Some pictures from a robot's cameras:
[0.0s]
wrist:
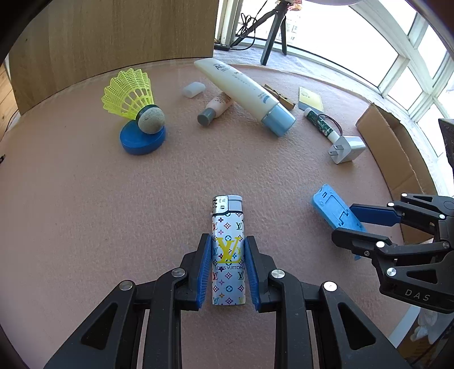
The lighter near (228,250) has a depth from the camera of 5 inches.
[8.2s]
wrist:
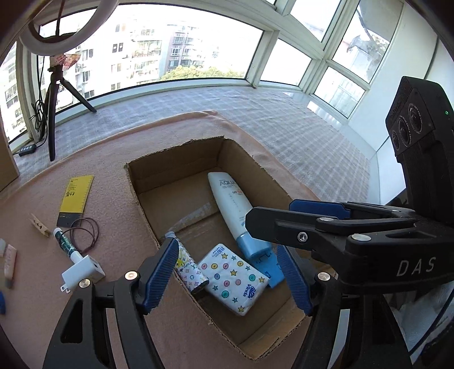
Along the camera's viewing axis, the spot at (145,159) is 8 inches out.
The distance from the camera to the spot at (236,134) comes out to 16 inches.
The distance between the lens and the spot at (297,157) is 17 inches.
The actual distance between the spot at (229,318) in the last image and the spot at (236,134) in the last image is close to 15 inches.
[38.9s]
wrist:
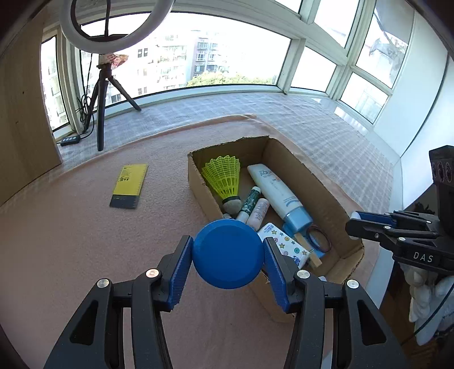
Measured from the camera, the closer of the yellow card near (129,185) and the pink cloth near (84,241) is the pink cloth.
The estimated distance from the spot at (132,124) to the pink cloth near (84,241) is 13 inches.
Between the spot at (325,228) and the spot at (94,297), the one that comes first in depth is the spot at (94,297).
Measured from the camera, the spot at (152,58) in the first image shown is 10 inches away.
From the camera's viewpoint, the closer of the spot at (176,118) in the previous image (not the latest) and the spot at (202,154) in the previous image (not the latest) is the spot at (202,154) in the previous image (not the latest).
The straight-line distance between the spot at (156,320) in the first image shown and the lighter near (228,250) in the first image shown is 3 inches.
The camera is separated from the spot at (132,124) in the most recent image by 15 inches.
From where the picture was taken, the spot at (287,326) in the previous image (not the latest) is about 5 inches away.
